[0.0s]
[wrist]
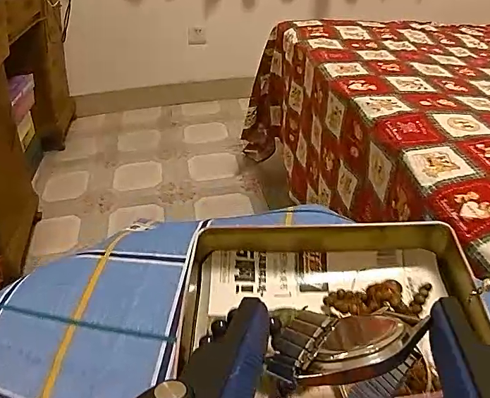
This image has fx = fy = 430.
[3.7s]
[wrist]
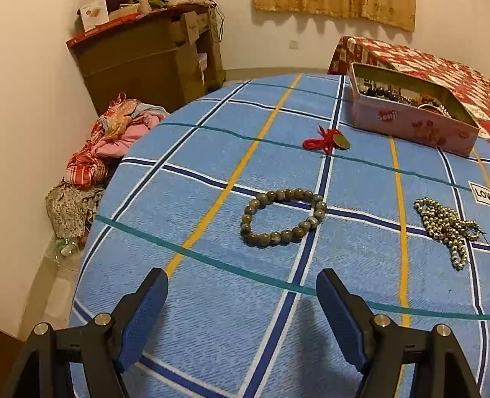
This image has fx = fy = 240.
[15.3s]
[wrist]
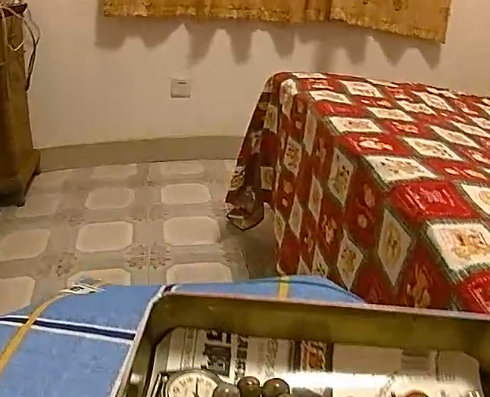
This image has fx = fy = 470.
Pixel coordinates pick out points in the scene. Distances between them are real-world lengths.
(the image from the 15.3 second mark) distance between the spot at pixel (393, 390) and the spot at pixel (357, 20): 194.4 cm.
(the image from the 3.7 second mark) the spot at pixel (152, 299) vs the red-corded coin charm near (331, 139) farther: The red-corded coin charm near (331, 139).
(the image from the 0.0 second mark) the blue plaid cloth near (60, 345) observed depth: 29.6 cm.
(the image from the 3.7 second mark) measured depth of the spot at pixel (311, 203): 19.3 cm.
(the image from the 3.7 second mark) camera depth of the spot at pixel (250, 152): 24.2 cm.
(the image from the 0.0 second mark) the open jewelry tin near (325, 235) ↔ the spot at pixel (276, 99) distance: 104.9 cm.
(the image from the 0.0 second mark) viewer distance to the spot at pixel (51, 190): 158.9 cm.
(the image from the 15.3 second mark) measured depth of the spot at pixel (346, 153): 70.6 cm.
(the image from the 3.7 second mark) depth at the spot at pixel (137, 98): 107.8 cm.
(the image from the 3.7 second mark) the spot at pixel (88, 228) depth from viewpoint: 87.7 cm.
